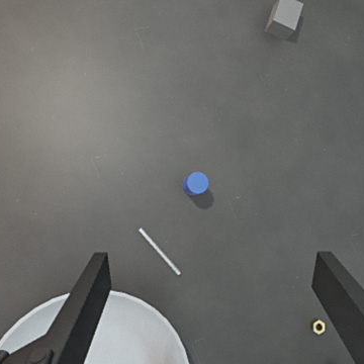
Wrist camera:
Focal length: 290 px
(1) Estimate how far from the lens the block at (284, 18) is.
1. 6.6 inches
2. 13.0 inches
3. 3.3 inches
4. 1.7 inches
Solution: 2. 13.0 inches
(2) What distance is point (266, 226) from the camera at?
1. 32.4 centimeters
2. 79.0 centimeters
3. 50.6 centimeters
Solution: 1. 32.4 centimeters
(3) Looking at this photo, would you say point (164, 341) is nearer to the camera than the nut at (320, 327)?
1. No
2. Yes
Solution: 2. Yes
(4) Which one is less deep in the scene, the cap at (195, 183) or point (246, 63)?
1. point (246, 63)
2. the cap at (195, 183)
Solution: 2. the cap at (195, 183)
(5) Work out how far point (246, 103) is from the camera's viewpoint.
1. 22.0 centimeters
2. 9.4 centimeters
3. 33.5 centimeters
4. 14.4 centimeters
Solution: 3. 33.5 centimeters
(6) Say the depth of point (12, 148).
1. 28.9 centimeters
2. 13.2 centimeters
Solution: 1. 28.9 centimeters
